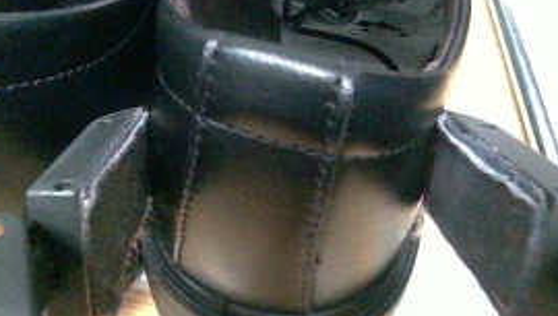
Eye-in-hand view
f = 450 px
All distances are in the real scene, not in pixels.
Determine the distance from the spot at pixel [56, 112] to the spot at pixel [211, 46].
Approximately 4.6 cm

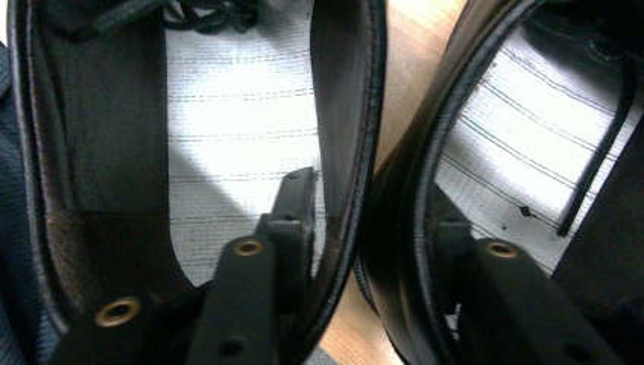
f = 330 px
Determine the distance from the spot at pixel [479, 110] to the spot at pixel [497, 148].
Approximately 2.1 cm

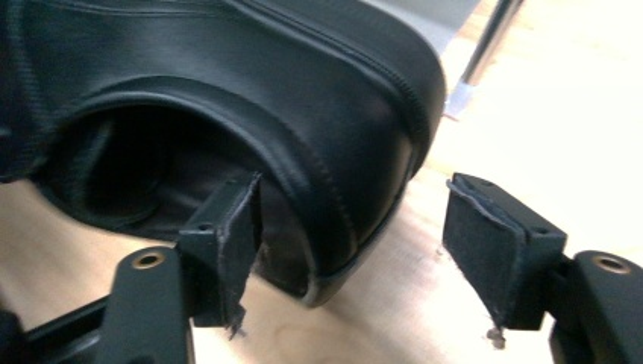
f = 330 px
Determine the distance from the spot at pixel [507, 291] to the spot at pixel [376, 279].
Approximately 8.2 cm

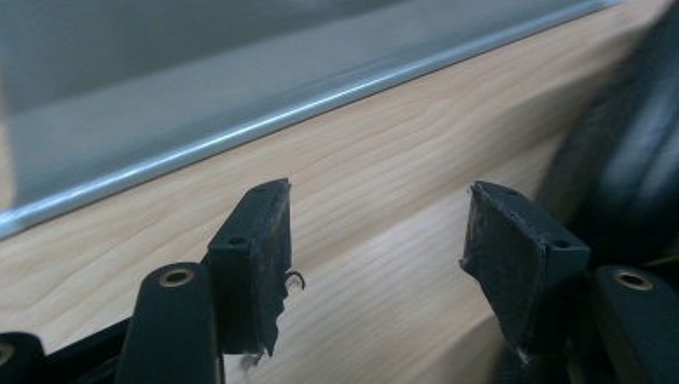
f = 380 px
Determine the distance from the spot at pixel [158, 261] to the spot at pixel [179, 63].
Approximately 14.4 cm

